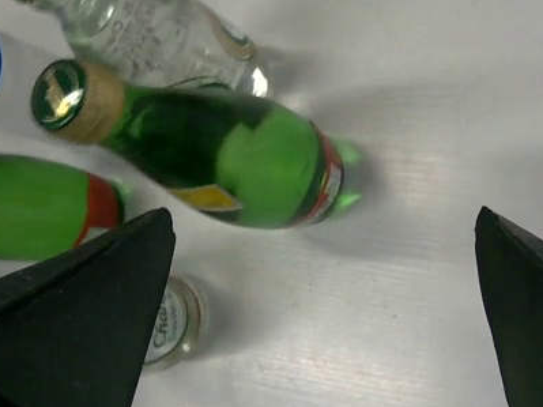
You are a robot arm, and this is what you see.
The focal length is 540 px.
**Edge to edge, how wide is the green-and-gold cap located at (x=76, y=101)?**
1.2 inches.

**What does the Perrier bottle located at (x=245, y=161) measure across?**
1.8 inches.

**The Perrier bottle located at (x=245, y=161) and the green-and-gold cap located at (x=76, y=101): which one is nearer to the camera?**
The green-and-gold cap.

